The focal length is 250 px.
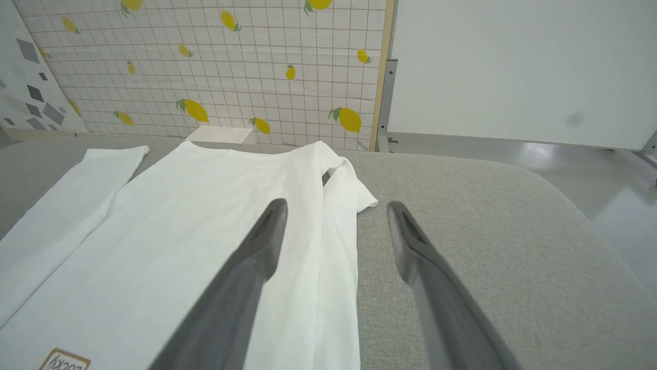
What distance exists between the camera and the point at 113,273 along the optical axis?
0.242 m

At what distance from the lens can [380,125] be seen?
106.6 centimetres

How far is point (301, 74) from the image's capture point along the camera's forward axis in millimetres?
838

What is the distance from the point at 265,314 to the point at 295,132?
2.728 ft

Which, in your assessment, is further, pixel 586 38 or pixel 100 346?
pixel 586 38

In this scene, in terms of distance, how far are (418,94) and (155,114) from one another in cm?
106.7

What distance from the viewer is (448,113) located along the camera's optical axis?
1027 millimetres

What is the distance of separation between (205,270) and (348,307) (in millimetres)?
143

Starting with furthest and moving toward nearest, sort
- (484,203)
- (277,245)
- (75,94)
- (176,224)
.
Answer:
(75,94) > (484,203) > (176,224) > (277,245)

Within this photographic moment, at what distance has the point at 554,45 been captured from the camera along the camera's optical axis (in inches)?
32.71

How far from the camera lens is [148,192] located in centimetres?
33.5

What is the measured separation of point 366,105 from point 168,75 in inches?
28.47

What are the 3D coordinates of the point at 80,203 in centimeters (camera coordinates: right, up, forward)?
(-33.1, -2.5, 32.5)

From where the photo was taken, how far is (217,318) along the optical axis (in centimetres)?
5.8

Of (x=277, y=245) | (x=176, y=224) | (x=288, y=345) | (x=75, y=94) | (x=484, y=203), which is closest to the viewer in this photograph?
(x=277, y=245)

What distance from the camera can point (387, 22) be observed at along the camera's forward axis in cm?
71.7

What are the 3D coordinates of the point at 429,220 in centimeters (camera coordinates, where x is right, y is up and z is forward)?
(12.3, -4.3, 30.5)

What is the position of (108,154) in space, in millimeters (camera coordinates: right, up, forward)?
(-386, 53, 432)

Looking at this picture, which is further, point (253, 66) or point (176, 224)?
point (253, 66)

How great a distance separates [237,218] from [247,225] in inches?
0.72

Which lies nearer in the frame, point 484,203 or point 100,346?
point 100,346

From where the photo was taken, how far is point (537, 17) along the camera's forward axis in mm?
789
